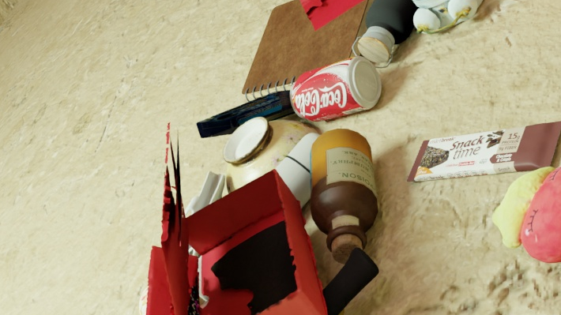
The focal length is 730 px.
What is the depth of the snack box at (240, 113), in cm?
96.5
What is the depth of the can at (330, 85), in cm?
88.7
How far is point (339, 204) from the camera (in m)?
0.70
